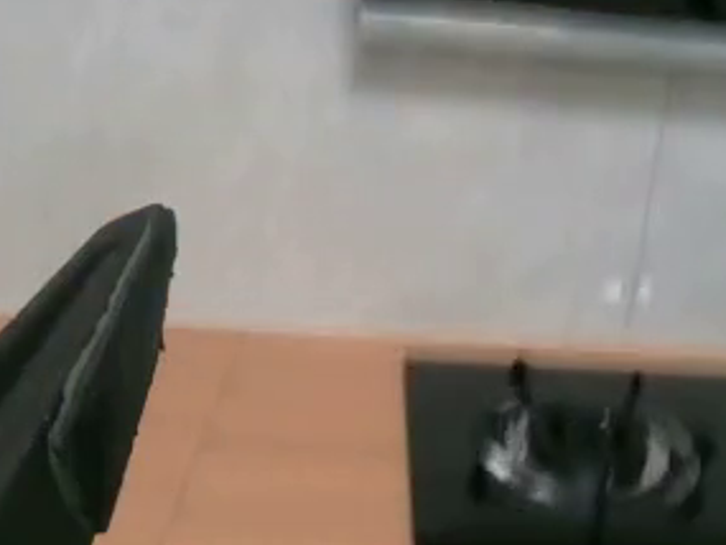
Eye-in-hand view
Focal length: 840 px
What is the distance between the camera and the spot at column 408, row 454? Tell me briefly.
Answer:
The camera is 78.9 cm from the spot at column 408, row 454.
Taking 100 cm as the threshold, is the spot at column 467, row 500 beyond it from the camera? Return a boolean.
Answer:
False
What is the direct line distance between the spot at column 286, row 449 and the spot at column 467, row 500? Tell me briefly.
Answer:
Straight line: 17.4 cm.
does the spot at column 719, row 523 sit further than 55 cm away from the lens
Return a boolean.
Answer:
True
Tell me the distance from the viewpoint to the spot at column 225, row 393. Tell me briefly.
Answer:
Looks like 86.0 cm.
